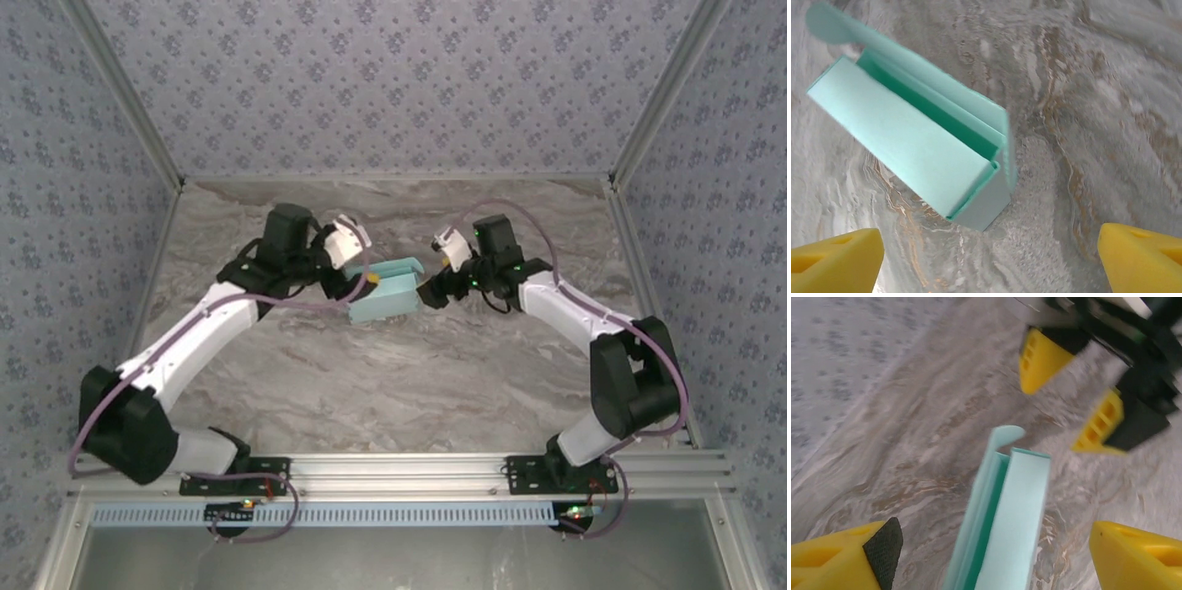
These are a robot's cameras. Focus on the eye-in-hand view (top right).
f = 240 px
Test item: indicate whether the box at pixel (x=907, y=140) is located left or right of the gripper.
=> left
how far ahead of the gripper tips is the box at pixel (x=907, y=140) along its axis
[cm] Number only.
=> 6
